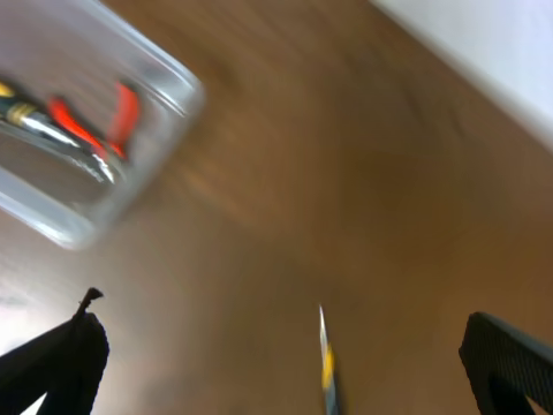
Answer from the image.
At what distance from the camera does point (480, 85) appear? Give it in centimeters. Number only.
53.0
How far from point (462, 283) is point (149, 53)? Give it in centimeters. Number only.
49.2
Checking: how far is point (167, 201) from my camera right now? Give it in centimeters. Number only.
42.2
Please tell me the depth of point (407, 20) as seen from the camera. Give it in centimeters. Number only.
50.6
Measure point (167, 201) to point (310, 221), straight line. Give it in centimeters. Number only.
17.0
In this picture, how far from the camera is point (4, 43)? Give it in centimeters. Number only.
39.2
